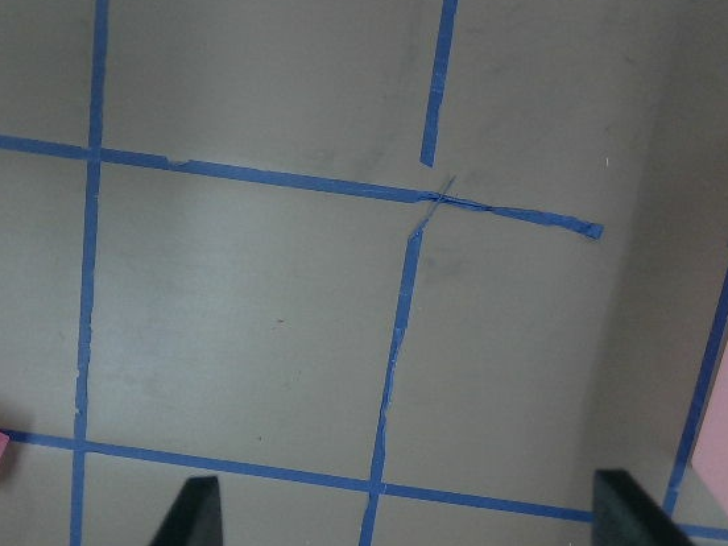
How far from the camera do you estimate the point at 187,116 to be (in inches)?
17.28

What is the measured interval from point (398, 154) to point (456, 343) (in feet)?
0.490

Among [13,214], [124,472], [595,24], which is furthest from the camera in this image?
[124,472]

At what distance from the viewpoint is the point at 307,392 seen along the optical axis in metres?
0.481

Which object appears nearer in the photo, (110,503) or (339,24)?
(339,24)

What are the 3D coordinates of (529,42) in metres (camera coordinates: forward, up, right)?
(0.424, 0.160, 0.115)

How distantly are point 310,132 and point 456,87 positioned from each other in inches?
4.27

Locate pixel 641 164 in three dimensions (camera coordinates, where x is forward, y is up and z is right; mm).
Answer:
(439, 78, 199)

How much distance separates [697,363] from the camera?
46.9 centimetres

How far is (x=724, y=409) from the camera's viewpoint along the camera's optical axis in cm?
45.1

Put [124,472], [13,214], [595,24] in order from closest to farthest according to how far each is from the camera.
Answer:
[595,24], [13,214], [124,472]

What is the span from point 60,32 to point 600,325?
448mm

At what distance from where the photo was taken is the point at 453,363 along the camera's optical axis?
1.553ft

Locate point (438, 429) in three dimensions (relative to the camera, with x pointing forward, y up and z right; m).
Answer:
(0.485, -0.123, 0.059)

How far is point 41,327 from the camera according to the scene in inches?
18.67

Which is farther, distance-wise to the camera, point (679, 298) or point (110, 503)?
point (110, 503)

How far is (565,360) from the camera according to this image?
471 mm

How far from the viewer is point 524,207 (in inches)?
17.62

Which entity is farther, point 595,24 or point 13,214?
point 13,214

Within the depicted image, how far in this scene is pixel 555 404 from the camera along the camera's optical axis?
1.570 ft

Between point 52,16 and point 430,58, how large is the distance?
269mm

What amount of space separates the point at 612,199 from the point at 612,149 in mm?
36

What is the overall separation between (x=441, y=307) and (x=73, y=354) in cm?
28.9
